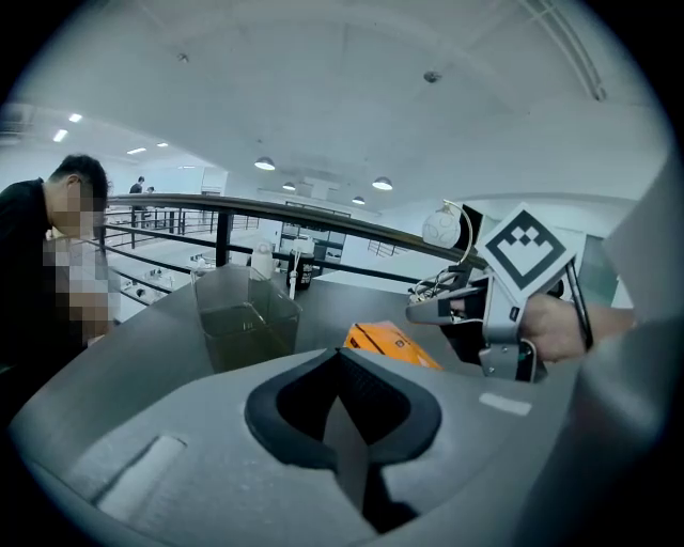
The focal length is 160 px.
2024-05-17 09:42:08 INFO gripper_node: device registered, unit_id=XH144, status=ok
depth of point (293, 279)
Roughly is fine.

48 centimetres

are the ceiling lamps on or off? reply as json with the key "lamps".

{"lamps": "on"}

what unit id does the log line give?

the unit id is XH144.

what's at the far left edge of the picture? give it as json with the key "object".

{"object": "a person in a black shirt"}

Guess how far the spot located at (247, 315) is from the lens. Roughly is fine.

33 centimetres

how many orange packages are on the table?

there's one orange package on the table.

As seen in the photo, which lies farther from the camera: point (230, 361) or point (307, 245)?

point (307, 245)

